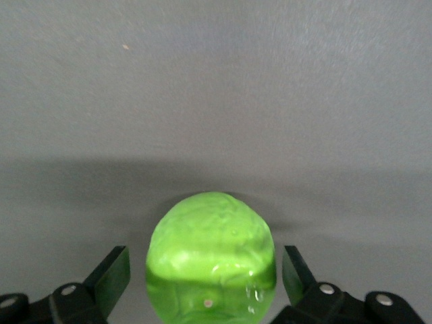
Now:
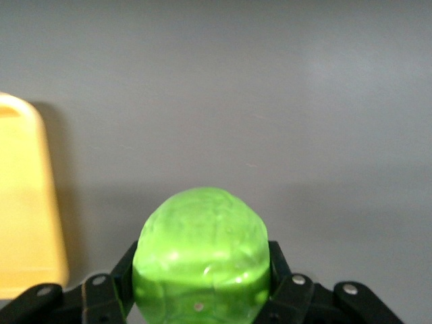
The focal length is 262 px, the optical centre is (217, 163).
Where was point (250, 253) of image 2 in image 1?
moved
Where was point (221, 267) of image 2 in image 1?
moved
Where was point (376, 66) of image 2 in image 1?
out of view
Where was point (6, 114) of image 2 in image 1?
out of view
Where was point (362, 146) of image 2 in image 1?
[378, 16]
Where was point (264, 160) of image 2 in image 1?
[155, 23]
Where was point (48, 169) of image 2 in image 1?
out of view
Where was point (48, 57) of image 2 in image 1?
out of view
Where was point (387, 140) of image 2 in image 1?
out of view
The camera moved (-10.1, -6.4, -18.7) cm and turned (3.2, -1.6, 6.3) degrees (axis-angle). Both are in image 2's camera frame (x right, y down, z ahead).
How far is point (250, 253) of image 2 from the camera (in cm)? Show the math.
Match in image 1: it moved, so can't triangulate
Depth ≈ 11.8 cm
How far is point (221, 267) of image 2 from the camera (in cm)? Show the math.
Match in image 1: it moved, so can't triangulate
Depth ≈ 11.2 cm
